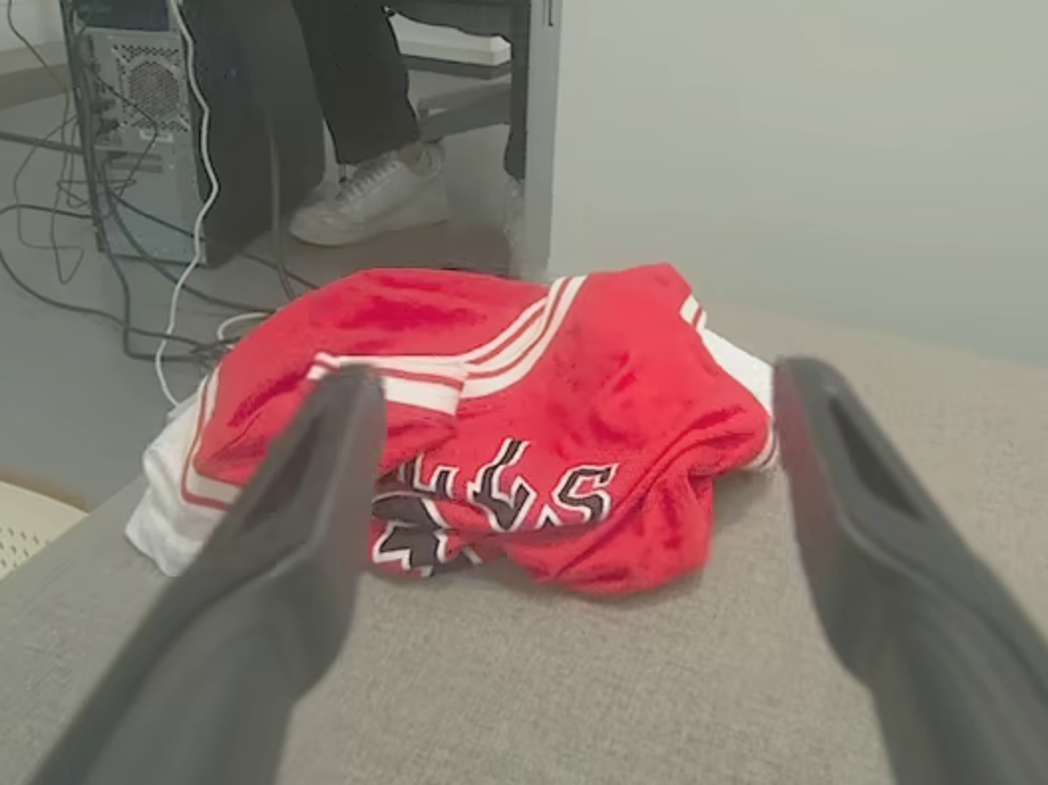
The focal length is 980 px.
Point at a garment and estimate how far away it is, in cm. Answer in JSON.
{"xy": [571, 400], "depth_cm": 38.1}
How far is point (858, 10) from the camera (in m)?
0.75
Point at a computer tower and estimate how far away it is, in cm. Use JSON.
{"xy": [148, 138], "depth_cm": 143.4}
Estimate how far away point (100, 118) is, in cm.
145.3
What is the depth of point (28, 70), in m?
2.55
